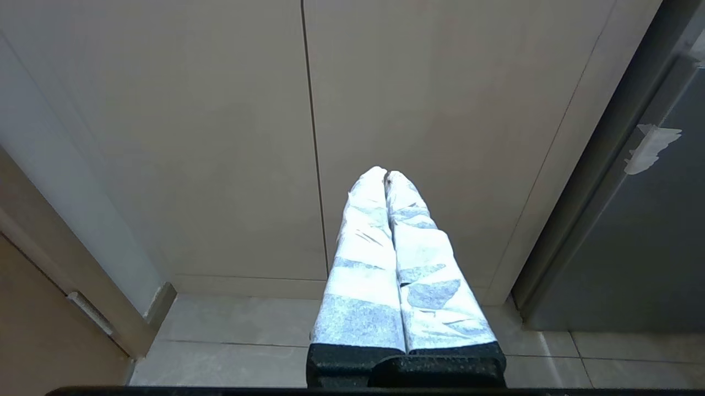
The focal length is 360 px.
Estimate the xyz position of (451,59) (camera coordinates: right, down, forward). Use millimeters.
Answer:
(186, -273, 678)

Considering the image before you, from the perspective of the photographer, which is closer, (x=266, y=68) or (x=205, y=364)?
(x=266, y=68)

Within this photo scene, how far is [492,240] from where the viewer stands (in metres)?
0.981

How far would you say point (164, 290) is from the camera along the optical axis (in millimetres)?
1286

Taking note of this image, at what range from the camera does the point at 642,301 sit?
937mm

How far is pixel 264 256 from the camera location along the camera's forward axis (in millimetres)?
1146

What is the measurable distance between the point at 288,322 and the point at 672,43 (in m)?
1.175

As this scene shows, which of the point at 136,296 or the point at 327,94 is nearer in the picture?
the point at 327,94

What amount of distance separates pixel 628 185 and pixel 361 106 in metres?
0.551

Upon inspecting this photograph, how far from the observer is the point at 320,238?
107.1 cm

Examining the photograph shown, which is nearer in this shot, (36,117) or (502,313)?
(36,117)

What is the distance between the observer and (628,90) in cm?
68.5

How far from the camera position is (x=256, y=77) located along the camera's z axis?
2.438 ft

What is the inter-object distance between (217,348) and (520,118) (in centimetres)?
110.6

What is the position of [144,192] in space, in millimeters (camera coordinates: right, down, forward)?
(-583, -30, 994)

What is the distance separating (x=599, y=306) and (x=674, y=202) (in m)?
0.381

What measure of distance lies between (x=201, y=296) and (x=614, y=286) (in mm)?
1280

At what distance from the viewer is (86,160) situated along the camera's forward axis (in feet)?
3.047

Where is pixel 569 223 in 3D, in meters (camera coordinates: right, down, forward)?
(0.511, 0.048, 0.840)

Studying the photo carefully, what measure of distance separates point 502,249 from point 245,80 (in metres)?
0.792

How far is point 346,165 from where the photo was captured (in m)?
0.870
